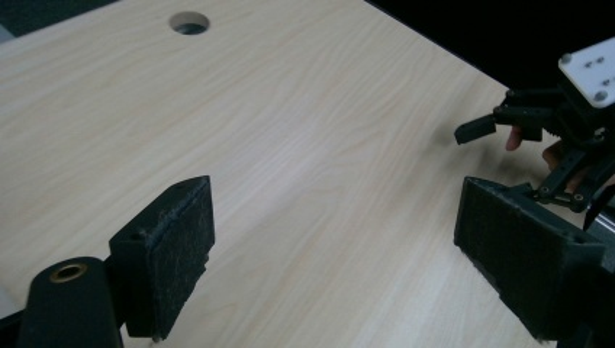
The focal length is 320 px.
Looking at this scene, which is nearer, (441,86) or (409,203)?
(409,203)

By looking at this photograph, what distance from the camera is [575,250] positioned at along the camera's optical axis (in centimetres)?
6.0

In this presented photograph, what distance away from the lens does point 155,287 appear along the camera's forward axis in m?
0.066

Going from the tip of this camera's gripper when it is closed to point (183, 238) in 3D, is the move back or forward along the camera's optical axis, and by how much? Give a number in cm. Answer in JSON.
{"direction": "back", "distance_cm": 3.6}

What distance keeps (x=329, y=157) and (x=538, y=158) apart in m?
0.276

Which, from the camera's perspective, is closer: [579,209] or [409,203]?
[579,209]

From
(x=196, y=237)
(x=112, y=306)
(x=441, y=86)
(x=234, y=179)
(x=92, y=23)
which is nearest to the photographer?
(x=112, y=306)

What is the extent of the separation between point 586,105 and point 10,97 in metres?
0.518

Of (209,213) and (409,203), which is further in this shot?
(409,203)

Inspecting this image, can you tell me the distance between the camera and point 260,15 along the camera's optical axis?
0.435m

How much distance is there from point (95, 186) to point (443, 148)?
0.361 metres

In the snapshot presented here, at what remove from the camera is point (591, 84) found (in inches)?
9.04

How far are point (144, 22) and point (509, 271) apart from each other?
1.471ft

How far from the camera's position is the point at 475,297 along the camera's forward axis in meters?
0.283

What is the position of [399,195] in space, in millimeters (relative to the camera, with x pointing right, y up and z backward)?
(95, -21, -326)

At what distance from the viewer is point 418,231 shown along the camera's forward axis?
1.009 ft

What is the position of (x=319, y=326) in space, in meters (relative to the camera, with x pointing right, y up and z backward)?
(0.009, -0.120, -0.246)

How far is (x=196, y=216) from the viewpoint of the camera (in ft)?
0.278

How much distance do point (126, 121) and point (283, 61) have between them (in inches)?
7.65

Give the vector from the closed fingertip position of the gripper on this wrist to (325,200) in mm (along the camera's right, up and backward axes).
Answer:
(8, -18, -192)

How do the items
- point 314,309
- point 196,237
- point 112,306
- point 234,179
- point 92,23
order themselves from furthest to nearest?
1. point 92,23
2. point 234,179
3. point 314,309
4. point 196,237
5. point 112,306

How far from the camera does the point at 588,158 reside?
0.266m

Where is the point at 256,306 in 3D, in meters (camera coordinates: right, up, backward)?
(-0.040, -0.103, -0.244)

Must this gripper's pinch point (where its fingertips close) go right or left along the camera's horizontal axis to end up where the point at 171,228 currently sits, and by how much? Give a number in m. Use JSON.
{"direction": "left", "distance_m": 0.041}

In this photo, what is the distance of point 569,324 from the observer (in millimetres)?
64

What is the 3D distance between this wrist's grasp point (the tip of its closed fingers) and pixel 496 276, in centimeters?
5.5

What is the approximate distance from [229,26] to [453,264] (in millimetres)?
385
